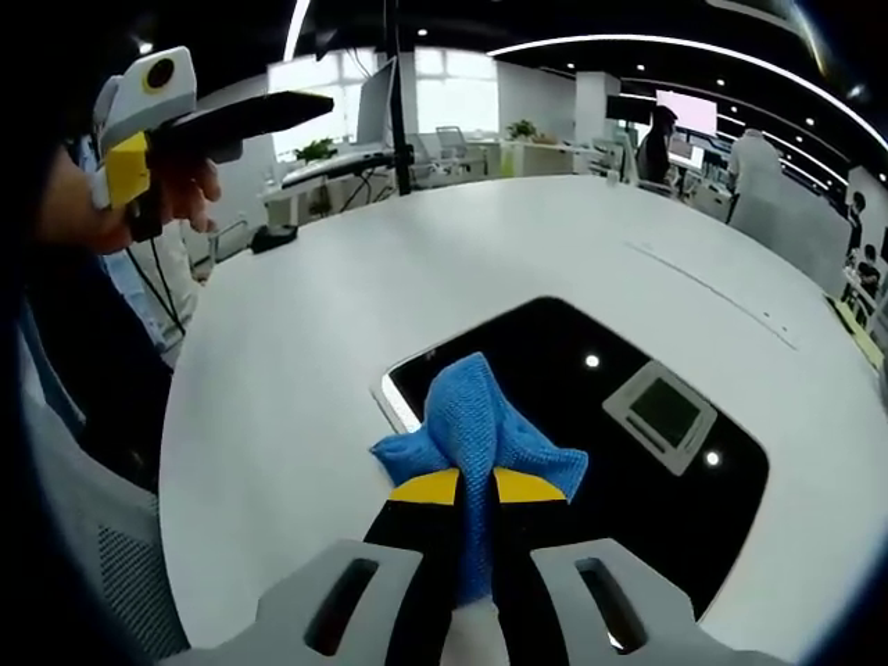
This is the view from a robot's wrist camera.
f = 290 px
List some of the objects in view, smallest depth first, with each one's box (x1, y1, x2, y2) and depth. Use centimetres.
1. black glass scale: [390, 297, 769, 617], 11.1 cm
2. computer monitor: [357, 58, 395, 146], 61.3 cm
3. green potted plant: [296, 137, 337, 164], 198.8 cm
4. office chair: [407, 133, 434, 190], 240.8 cm
5. green potted plant: [506, 119, 537, 140], 323.4 cm
6. office chair: [436, 126, 468, 160], 334.9 cm

